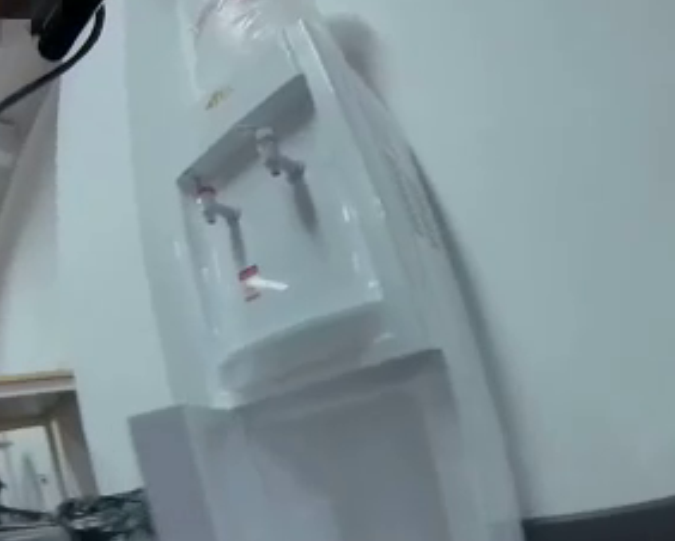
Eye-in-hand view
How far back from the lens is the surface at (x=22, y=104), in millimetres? 2109 mm.
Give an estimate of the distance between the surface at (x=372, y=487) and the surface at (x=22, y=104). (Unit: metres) 3.230 m.
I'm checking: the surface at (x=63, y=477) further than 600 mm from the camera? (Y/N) Y.
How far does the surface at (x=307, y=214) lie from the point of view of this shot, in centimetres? 42.0 cm.
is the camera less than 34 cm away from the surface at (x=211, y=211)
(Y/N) N.
